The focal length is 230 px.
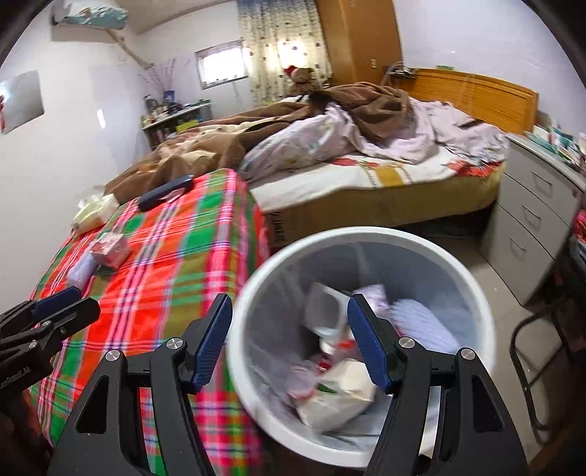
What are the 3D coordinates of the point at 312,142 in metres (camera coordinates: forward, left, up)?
(0.679, -0.082, 0.322)

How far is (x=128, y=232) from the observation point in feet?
1.196

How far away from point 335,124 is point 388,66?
1545 millimetres

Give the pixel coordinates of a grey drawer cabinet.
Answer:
[527,227]

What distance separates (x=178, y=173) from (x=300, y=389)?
2.142 feet

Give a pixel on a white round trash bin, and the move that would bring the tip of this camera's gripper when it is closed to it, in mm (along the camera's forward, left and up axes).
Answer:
(253, 293), offset (77, 33, -12)

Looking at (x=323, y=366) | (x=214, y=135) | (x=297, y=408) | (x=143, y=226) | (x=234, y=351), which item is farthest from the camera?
(x=214, y=135)

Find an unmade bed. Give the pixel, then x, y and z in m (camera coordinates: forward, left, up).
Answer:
(366, 147), at (0.764, -0.301, 0.361)

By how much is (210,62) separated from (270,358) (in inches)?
115.68

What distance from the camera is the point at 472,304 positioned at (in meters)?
0.153

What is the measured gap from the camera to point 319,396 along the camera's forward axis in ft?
0.596

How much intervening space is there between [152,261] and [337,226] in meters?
0.509

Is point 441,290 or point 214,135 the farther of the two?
point 214,135

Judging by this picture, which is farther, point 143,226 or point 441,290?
point 143,226

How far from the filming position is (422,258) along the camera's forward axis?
8.60 inches

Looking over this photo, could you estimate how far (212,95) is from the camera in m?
2.153

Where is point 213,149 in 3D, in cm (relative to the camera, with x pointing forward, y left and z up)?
(80.6, 29.1, 36.7)

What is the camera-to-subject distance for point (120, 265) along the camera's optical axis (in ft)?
0.944

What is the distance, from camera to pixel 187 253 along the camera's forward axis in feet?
0.923

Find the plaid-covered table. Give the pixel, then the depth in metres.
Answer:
[176,256], 0.280 metres

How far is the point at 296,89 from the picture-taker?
2122mm
